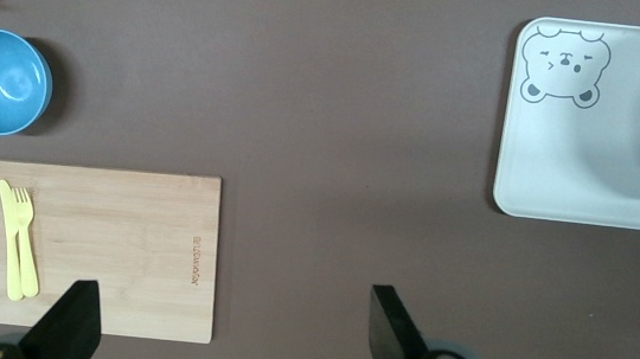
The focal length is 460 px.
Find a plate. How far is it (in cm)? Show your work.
Position in the image: (570, 143)
Edges: (565, 220), (586, 21)
Size in pixels = sqrt((586 - 565)^2 + (220 - 21)^2) = 200 px
Actual size: about 26.7 cm
Depth = focal length * actual size / size in pixels = 460 * 26.7 / 200 = 61.4 cm
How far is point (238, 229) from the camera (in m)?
0.64
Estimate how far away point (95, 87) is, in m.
0.63
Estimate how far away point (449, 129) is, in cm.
61.9
